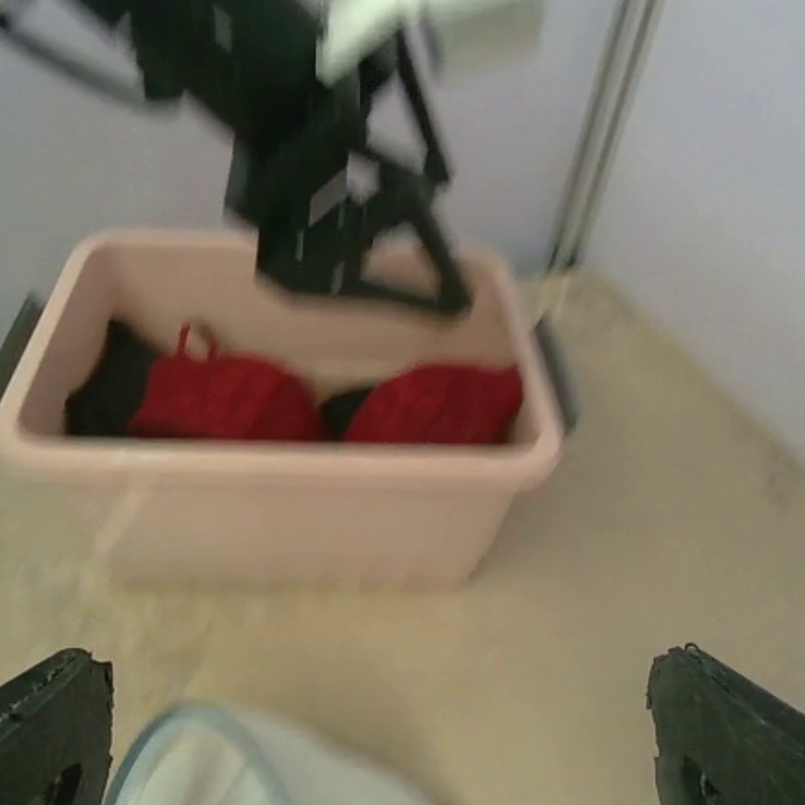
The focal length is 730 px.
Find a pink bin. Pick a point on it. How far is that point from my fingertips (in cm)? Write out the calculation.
Where the fingertips would meet: at (380, 690), depth ≈ 9.6 cm
Pink bin: at (340, 516), depth ≈ 39.5 cm
Forward = object depth - fingertip depth = 39.5 - 9.6 = 29.9 cm
Right of the fingertips ≈ -2.0 cm
Down from the fingertips ≈ 0.9 cm
Total distance = √(forward² + right² + down²) = √(29.9² + (-2.0)² + 0.9²) = 30.0 cm
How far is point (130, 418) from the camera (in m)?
0.434
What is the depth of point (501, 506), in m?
0.398
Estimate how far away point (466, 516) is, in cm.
40.2
